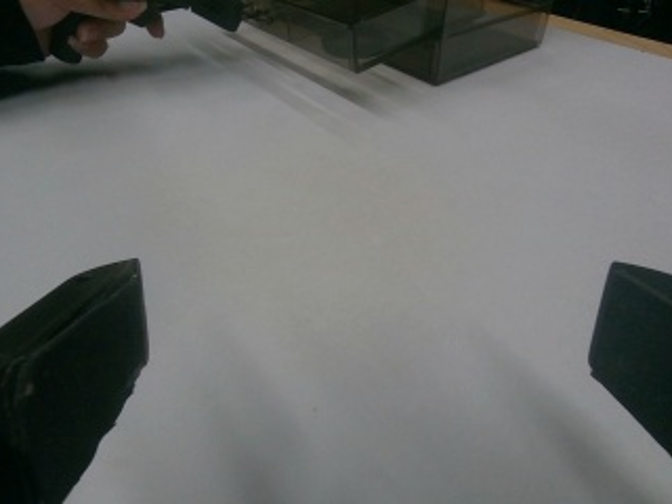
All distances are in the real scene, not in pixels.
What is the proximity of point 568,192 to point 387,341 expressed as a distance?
14.2 centimetres

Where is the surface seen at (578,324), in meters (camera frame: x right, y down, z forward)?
(0.096, 0.029, 0.184)

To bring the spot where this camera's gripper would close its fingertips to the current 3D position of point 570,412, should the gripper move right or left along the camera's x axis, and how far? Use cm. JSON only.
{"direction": "right", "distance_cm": 7.4}

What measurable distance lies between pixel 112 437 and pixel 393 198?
0.17 metres

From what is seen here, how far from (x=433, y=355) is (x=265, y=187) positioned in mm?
135

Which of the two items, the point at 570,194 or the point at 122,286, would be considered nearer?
the point at 122,286

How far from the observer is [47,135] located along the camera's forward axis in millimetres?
311

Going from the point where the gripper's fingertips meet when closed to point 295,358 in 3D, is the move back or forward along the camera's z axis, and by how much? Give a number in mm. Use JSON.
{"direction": "forward", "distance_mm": 62}

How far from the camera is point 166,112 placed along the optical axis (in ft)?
1.08

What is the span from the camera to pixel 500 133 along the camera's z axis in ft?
0.97

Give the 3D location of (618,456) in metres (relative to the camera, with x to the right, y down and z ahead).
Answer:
(0.089, 0.064, 0.146)

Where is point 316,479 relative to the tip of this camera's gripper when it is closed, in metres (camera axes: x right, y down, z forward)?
(-0.011, 0.064, 0.029)

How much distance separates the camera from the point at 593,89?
1.107 ft

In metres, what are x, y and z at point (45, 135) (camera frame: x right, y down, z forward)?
(-0.204, -0.082, 0.311)

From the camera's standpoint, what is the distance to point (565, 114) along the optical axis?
31.1 cm

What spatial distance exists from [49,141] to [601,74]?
0.41m

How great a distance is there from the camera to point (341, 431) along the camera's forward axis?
0.502 ft

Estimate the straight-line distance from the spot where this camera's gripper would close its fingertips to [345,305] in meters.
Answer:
0.08

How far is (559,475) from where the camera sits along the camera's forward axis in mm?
142

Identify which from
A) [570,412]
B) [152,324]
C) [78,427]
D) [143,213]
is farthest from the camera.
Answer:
[143,213]

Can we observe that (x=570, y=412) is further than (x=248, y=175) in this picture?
No

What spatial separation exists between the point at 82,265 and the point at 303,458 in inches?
5.67

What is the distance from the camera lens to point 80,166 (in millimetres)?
279

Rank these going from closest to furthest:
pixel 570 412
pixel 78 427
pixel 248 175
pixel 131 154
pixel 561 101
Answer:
pixel 78 427 → pixel 570 412 → pixel 248 175 → pixel 131 154 → pixel 561 101

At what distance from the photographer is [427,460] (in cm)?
14.5

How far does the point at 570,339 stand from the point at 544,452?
0.05 metres

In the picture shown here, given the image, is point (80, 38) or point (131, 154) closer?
point (131, 154)
